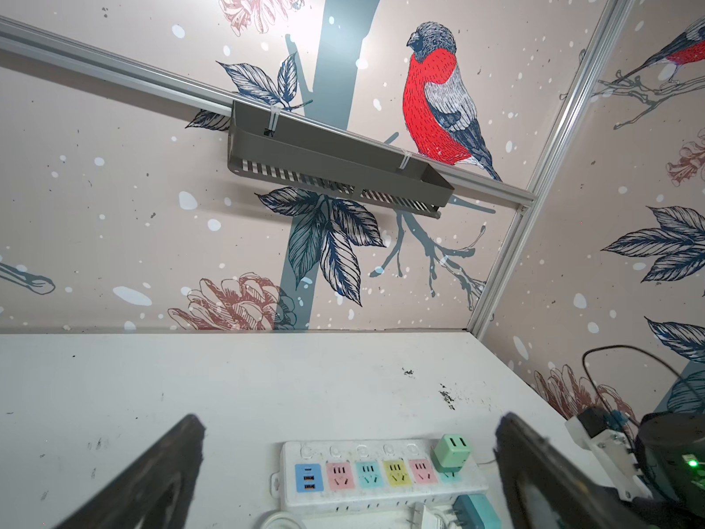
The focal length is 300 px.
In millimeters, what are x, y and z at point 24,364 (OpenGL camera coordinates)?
(-486, -139, -434)

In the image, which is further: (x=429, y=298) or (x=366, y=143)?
(x=429, y=298)

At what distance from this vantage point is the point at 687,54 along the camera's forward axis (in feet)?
1.904

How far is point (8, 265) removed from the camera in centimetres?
47.4

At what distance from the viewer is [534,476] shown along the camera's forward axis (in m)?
0.078

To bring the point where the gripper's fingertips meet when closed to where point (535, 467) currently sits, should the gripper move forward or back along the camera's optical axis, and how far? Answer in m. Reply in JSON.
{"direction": "back", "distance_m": 0.018}

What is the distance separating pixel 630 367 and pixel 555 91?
0.630 meters

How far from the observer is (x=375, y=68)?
0.585 m

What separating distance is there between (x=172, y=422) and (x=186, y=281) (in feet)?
0.862

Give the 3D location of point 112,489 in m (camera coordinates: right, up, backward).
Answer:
(-0.053, -0.046, -0.065)

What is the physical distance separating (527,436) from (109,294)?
68.6 cm

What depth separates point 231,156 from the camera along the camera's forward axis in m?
0.425

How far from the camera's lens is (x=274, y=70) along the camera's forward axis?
521mm

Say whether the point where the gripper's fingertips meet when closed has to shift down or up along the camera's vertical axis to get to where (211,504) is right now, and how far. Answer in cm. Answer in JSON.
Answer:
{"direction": "down", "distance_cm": 21.6}

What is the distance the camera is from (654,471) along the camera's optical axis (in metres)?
0.283

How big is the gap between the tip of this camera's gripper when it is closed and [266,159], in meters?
0.387

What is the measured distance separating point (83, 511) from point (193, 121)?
22.26 inches

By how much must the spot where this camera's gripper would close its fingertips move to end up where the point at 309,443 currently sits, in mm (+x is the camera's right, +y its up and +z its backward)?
(-58, -187, -329)

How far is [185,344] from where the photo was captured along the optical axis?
0.560m

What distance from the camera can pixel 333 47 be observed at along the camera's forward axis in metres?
0.543

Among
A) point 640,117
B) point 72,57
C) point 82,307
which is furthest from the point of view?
point 640,117

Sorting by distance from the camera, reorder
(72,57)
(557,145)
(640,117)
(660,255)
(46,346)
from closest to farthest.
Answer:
(72,57) → (46,346) → (660,255) → (640,117) → (557,145)

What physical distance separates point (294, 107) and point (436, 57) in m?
0.323

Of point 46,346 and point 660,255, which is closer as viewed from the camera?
point 46,346

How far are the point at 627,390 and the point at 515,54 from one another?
73.0 cm

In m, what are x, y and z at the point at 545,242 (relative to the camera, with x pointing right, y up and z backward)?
(0.525, 0.058, -0.815)

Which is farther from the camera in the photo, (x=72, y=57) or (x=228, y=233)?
(x=228, y=233)
